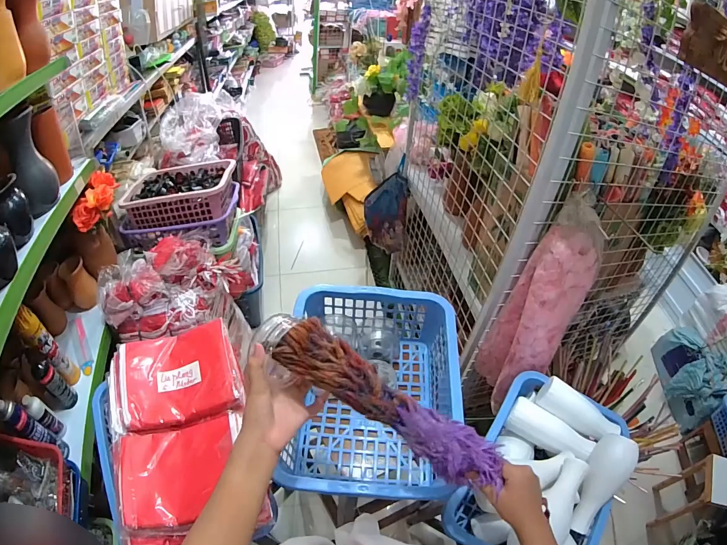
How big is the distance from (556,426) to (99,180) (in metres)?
1.332

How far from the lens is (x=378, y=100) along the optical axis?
1.852 meters

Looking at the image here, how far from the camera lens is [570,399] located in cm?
66.4

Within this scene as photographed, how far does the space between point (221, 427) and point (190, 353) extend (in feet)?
0.554

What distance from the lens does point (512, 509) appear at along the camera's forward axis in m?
0.406

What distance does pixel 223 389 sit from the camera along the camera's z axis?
642 millimetres

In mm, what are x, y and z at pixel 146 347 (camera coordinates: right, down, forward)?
(-444, 151, 681)

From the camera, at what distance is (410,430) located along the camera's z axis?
0.438 metres

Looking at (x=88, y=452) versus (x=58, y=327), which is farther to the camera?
(x=58, y=327)

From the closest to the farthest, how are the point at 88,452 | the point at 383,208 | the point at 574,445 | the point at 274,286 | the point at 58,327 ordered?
the point at 574,445, the point at 88,452, the point at 58,327, the point at 383,208, the point at 274,286

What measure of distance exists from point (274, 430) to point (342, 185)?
1.940m

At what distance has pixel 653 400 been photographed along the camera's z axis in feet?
4.094

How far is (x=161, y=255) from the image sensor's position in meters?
1.053

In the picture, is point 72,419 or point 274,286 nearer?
point 72,419

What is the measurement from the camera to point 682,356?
4.873ft

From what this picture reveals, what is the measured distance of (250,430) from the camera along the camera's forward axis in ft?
1.303

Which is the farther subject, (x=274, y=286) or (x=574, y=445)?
(x=274, y=286)

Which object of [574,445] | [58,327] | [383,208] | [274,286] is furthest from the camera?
[274,286]

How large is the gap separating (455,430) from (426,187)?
3.440ft

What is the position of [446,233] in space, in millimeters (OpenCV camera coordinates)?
(264, -124, 1195)

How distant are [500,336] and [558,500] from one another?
0.427 m

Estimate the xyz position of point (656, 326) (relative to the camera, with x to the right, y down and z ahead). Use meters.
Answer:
(1.840, 0.335, 1.870)

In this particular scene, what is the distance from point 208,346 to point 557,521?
0.723 meters
